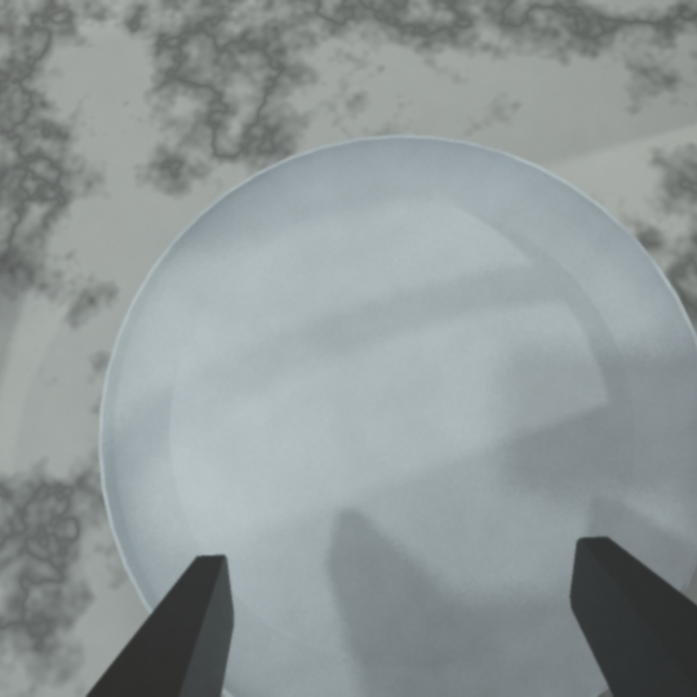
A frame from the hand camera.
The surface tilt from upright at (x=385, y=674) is 71°.
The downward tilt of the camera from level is 78°.
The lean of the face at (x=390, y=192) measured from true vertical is 71°.
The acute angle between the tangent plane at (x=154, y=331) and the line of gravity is 60°.
